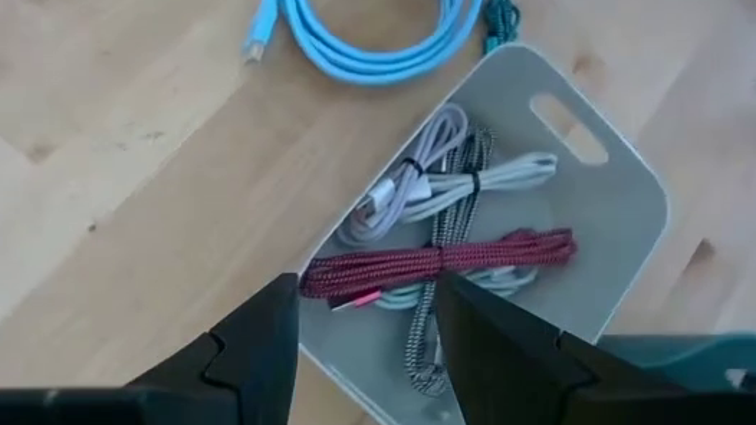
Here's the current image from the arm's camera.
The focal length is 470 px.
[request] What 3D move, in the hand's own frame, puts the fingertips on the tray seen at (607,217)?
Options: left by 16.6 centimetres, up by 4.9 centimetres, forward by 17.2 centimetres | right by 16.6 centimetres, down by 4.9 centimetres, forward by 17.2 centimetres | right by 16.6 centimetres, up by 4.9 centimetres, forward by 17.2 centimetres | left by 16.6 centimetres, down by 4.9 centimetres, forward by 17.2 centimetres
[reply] right by 16.6 centimetres, down by 4.9 centimetres, forward by 17.2 centimetres
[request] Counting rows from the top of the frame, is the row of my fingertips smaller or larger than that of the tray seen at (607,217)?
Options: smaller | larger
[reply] larger
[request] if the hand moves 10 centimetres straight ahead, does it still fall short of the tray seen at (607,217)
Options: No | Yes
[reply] Yes
